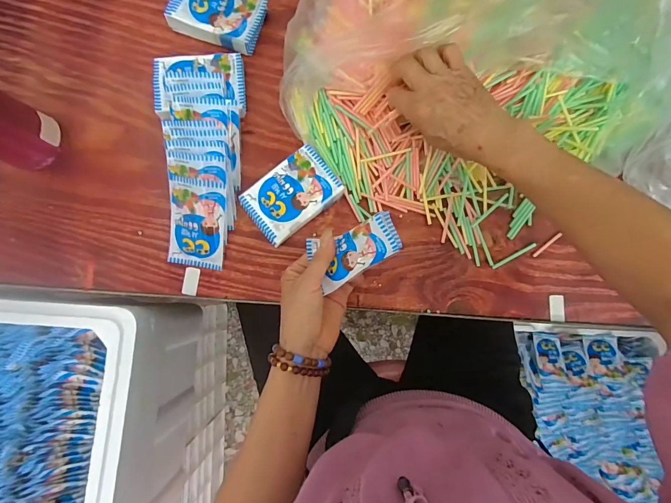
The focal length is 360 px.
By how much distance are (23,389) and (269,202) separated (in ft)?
1.507

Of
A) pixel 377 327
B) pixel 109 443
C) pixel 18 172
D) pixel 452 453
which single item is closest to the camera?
pixel 452 453

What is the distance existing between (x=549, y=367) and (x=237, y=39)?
846 mm

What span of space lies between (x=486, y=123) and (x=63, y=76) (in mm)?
505

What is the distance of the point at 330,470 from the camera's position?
30.7 cm

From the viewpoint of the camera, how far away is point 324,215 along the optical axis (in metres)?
0.445

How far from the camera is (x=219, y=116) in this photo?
41.0 centimetres

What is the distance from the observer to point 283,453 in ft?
1.122

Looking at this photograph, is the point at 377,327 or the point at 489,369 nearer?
the point at 489,369

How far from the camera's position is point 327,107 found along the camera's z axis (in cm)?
43.6

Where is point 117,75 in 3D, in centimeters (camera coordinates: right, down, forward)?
(-27.4, -22.1, 45.6)

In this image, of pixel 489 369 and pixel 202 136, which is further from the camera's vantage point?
pixel 489 369

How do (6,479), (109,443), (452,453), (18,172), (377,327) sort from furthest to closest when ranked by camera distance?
(377,327) → (6,479) → (18,172) → (109,443) → (452,453)

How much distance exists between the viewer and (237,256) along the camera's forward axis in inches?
17.22

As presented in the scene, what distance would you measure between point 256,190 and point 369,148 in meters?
0.147

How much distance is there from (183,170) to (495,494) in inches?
15.86

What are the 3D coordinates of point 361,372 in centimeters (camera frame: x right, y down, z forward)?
(4.1, 18.6, 56.0)

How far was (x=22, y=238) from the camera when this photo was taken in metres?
0.443

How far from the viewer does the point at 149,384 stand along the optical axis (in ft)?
1.494

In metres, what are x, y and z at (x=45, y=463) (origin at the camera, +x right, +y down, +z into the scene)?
(-0.406, 0.297, 0.509)

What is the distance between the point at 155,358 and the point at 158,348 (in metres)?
0.013

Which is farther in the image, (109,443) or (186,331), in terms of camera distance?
(186,331)

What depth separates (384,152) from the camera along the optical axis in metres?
0.445
